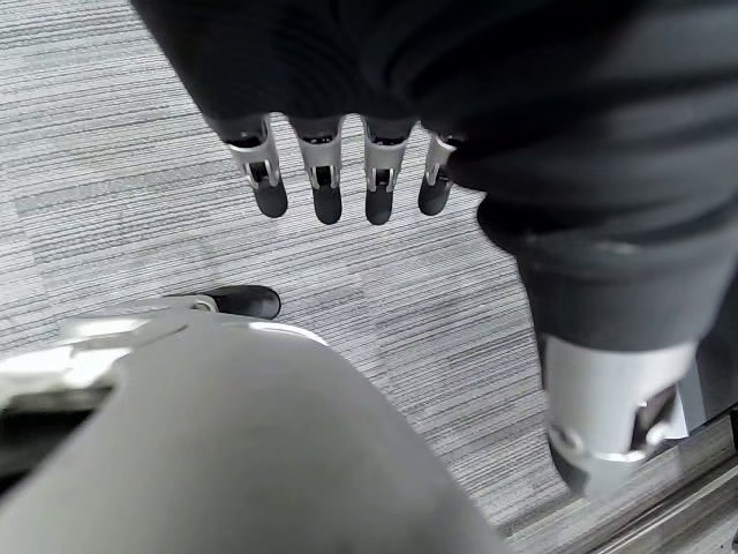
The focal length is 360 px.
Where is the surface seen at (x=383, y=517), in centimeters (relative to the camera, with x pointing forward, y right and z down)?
(7.9, 0.1, 4.9)

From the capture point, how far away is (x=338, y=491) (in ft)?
0.275

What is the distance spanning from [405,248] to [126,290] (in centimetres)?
44.6

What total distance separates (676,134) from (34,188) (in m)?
0.701

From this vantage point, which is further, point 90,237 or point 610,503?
point 610,503

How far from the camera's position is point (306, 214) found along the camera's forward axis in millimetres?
599

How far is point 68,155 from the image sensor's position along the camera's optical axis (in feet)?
1.666

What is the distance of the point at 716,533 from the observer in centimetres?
89.9

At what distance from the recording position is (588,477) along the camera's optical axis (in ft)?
0.245

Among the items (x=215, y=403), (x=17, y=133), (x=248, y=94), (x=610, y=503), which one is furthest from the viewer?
(x=610, y=503)

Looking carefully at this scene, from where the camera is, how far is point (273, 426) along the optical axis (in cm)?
10.0

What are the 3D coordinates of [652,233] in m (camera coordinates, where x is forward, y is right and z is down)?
(0.045, 0.034, -0.008)

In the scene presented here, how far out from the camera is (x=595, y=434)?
0.219 ft

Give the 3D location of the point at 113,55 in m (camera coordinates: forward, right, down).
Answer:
(0.516, -0.381, -0.349)

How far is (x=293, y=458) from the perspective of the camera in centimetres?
9.1

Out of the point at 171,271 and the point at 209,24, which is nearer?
the point at 209,24

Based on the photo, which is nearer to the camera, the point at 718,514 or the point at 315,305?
the point at 315,305

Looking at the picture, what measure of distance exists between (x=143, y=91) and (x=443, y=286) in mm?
566

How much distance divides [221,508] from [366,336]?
55.7 centimetres

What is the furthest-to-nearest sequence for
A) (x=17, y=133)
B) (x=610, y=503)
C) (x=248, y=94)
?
(x=610, y=503), (x=17, y=133), (x=248, y=94)

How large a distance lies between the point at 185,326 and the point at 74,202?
0.517 meters

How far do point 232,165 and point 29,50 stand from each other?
302mm

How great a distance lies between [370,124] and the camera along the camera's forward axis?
13.0 centimetres
